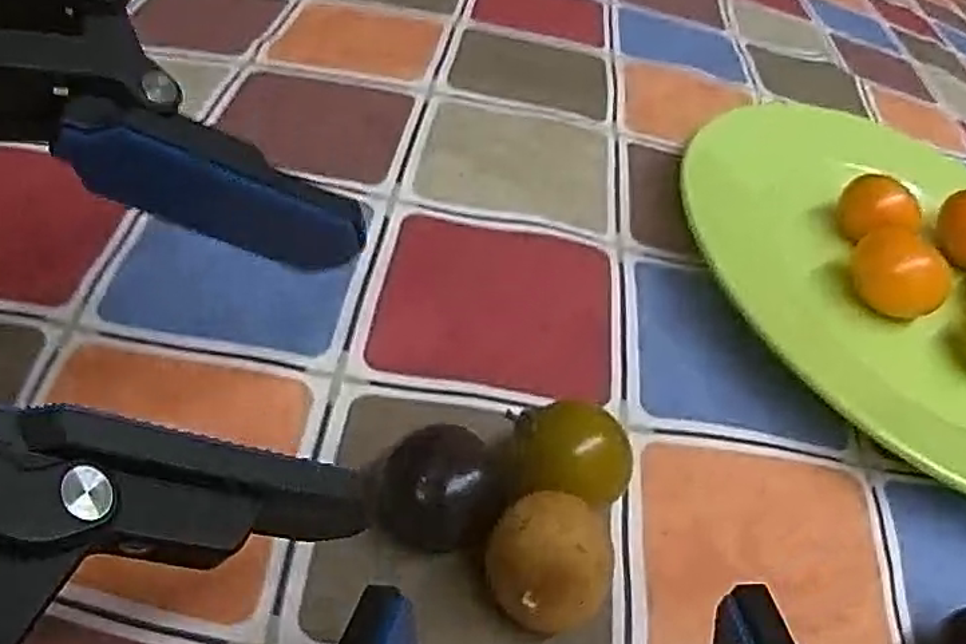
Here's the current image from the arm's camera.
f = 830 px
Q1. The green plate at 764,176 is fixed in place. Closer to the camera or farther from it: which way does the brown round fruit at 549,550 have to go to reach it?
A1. Farther.

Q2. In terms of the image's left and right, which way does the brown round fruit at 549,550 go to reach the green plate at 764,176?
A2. Right.

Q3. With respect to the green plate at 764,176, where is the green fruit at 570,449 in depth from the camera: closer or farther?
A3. Closer.

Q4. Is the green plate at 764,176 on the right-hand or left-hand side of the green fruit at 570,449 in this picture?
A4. Right.

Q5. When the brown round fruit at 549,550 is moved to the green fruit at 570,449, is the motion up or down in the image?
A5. Up.

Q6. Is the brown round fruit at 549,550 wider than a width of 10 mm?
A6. Yes.

